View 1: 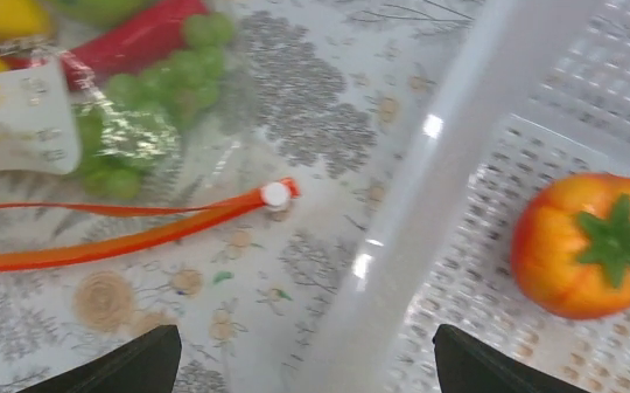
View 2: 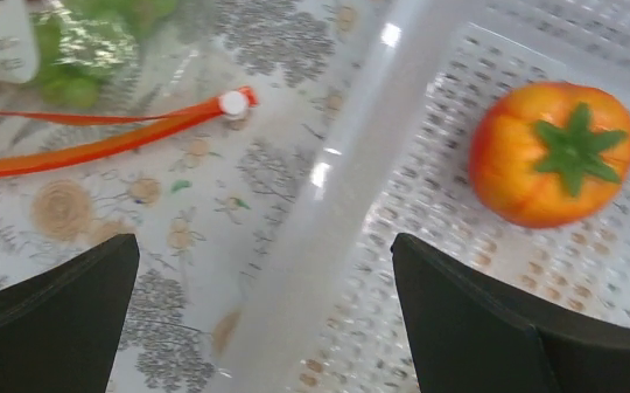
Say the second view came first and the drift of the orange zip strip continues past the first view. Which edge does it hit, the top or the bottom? The bottom.
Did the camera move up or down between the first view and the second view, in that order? Down.
